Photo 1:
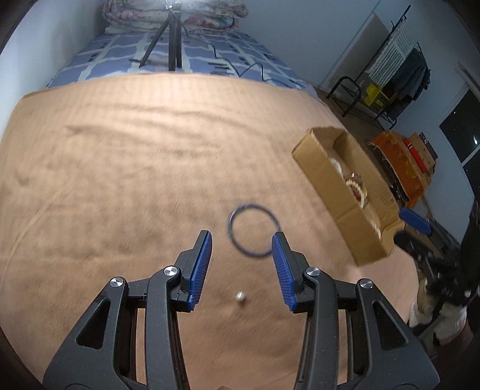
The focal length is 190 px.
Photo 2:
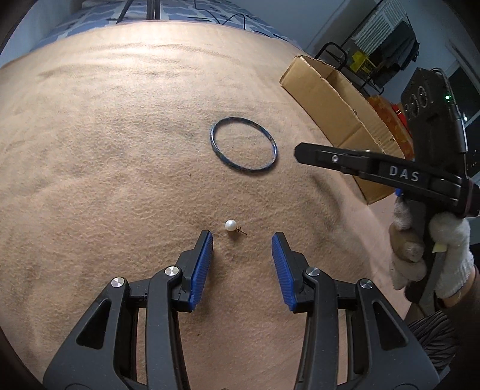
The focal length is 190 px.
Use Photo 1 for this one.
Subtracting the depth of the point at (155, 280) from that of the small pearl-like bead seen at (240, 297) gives 109 millimetres.
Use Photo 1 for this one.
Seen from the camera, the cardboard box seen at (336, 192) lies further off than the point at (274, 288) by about 72 millimetres.
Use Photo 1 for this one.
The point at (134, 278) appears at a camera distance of 150 millimetres.
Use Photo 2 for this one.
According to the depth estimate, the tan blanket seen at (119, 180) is 118 millimetres from the camera.
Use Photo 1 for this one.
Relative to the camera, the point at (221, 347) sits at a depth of 140 millimetres.
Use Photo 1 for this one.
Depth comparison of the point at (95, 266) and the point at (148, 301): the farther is the point at (95, 266).
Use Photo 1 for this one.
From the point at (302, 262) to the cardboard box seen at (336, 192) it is 219 millimetres.
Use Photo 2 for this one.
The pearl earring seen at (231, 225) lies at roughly 133 millimetres from the camera.
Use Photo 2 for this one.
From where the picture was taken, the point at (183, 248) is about 118 millimetres away.
